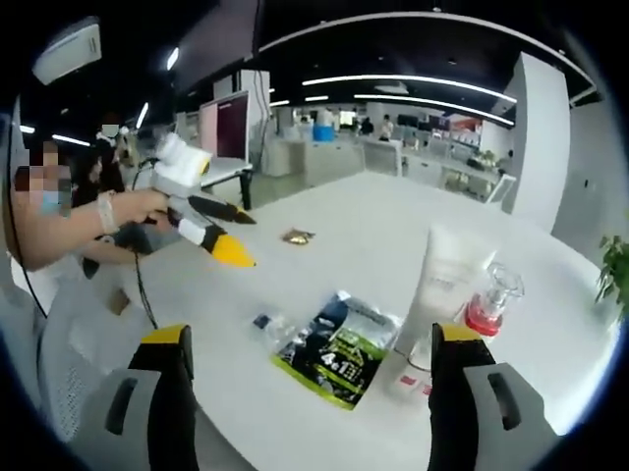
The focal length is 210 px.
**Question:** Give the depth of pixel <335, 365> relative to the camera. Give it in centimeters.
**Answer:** 21.8

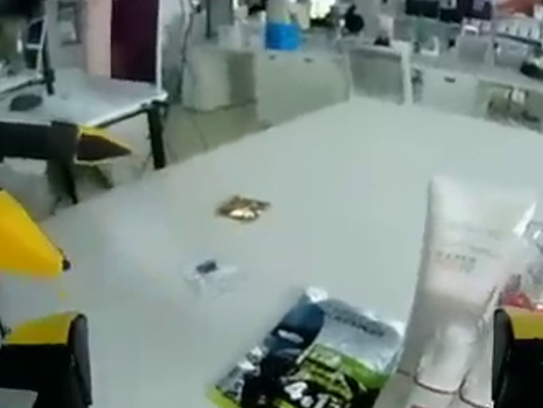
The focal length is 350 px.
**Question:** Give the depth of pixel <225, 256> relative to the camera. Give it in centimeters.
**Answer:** 42.1

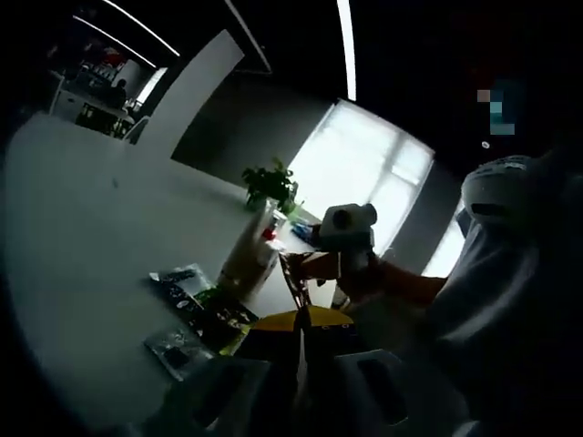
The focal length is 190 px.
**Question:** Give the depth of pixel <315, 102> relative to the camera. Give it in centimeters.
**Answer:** 268.6

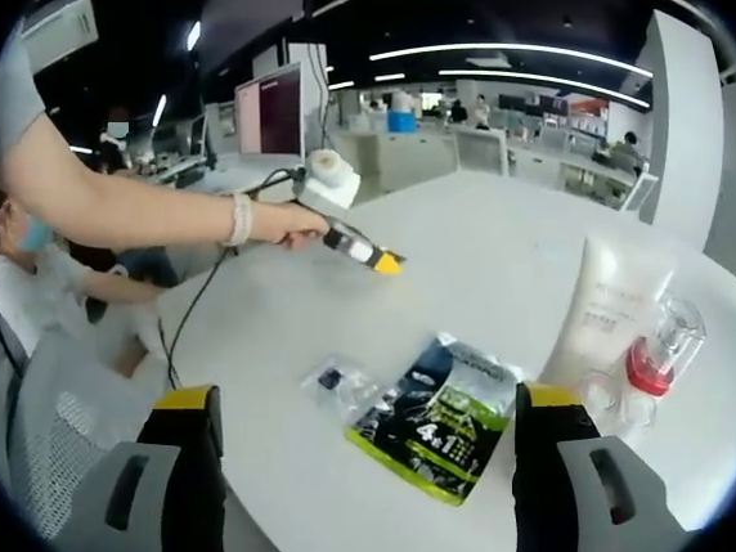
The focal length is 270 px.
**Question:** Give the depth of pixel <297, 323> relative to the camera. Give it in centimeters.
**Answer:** 33.9

